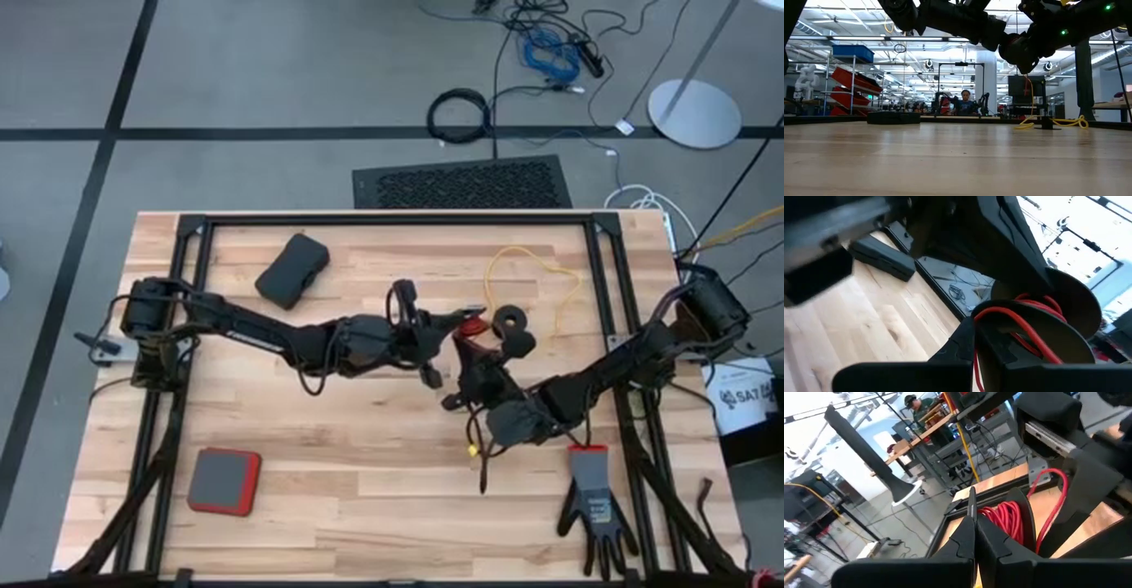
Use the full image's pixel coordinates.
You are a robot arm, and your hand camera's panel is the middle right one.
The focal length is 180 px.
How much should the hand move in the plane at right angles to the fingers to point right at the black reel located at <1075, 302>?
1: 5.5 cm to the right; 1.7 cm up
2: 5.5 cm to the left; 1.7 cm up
1
